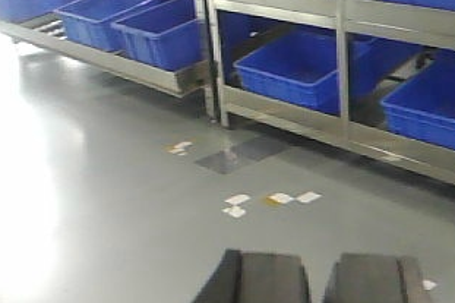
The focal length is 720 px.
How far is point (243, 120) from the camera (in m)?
2.77
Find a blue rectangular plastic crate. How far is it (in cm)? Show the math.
Pixel: (84, 30)
Opposite edges: (68, 36), (156, 1)
Size in the image = √((156 - 68)² + (36 - 1)²) = 95 px
Real size ≈ 43.1 cm
Distance = focal length · real size / size in the image = 720 · 43.1 / 95 = 326.7 cm
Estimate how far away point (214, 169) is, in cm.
238.6
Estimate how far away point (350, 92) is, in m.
2.21
